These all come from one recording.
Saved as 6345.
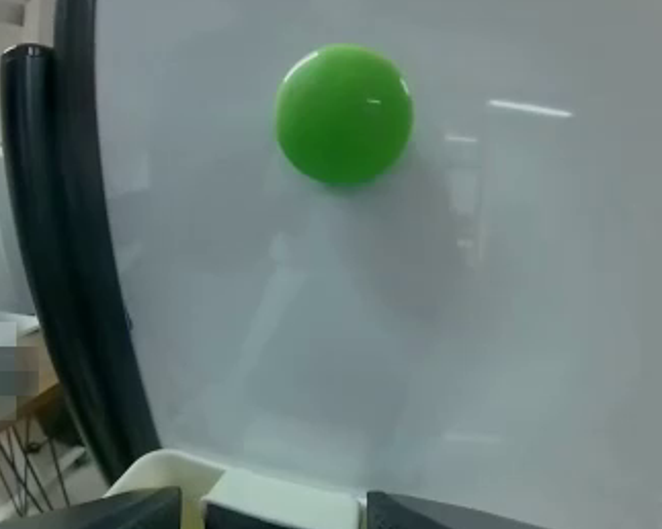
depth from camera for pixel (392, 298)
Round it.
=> approximately 28 centimeters
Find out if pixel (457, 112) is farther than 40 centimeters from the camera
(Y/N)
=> N
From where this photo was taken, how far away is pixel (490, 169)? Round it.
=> approximately 25 centimeters
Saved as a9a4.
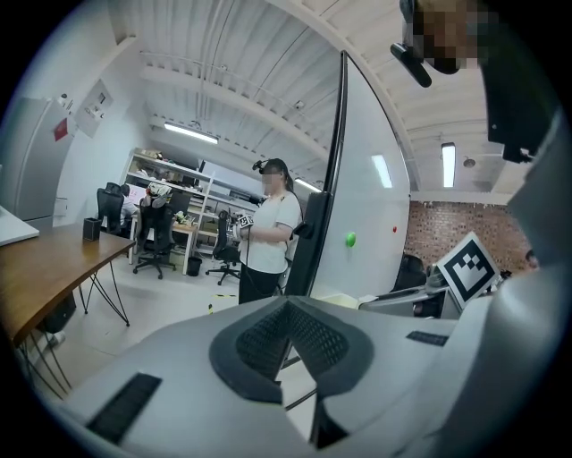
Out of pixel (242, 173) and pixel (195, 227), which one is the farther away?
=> pixel (242, 173)
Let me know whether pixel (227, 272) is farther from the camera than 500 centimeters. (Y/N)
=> N
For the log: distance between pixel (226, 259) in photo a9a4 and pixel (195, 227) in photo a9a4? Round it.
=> approximately 91 centimeters
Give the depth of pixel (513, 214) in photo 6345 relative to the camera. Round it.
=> approximately 25 centimeters
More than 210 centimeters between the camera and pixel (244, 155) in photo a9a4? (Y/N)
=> Y
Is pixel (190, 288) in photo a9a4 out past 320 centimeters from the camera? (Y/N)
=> N
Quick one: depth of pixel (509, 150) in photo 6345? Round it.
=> approximately 24 centimeters
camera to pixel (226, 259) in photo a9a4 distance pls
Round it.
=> approximately 241 centimeters
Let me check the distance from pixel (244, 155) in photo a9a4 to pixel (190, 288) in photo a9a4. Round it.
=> approximately 375 centimeters
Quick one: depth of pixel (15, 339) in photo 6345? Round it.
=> approximately 78 centimeters
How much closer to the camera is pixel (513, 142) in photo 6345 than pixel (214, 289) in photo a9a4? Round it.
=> 174 centimeters
